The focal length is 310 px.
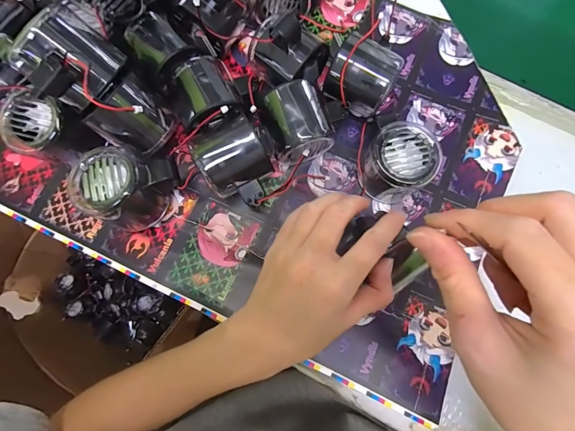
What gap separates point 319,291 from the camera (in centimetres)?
18.7

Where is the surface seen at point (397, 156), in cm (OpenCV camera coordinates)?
(8.8, -4.7, 24.5)

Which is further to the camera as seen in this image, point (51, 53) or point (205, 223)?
point (205, 223)

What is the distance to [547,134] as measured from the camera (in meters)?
0.298

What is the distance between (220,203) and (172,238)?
0.052m

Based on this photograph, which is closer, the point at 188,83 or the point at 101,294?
the point at 188,83

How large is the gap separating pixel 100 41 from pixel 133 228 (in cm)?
15.9

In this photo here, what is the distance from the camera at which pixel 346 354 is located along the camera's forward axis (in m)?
0.266

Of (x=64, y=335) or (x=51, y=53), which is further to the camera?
(x=64, y=335)

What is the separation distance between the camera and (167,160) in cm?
26.5

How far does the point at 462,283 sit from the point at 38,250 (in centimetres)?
87.1

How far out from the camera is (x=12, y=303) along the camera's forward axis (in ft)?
2.310

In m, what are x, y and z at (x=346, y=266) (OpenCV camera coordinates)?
(0.035, 0.030, 0.188)

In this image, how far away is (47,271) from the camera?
0.769m

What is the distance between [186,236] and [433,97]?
0.274 metres

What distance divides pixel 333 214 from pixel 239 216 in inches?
4.68

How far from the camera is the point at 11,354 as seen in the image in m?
0.660

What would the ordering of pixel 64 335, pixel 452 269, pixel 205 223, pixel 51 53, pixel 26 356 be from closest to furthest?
1. pixel 452 269
2. pixel 51 53
3. pixel 205 223
4. pixel 26 356
5. pixel 64 335

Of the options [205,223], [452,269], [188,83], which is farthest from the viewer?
[205,223]

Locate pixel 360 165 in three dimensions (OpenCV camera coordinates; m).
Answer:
(0.065, -0.045, 0.275)

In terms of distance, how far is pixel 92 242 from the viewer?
290 millimetres

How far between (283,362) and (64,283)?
31.61 inches

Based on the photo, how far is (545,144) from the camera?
0.974ft
